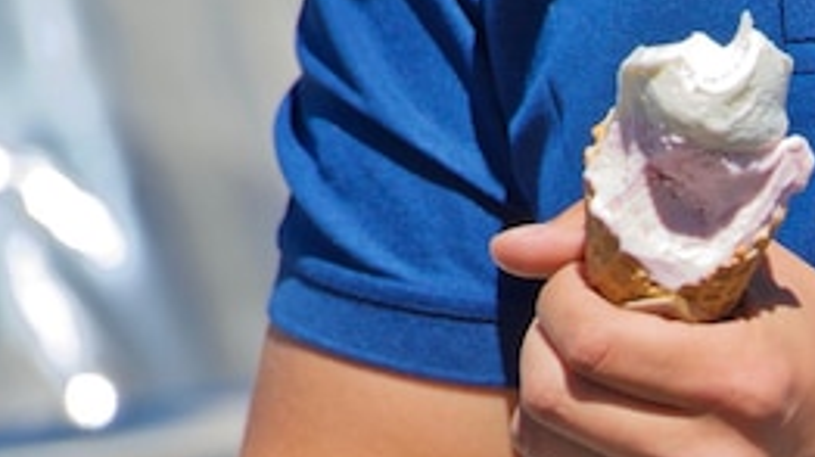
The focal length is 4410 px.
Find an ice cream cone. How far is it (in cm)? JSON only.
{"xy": [661, 296], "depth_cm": 145.9}
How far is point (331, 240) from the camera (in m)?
1.847
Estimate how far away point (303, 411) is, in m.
1.875
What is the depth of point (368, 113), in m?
1.829
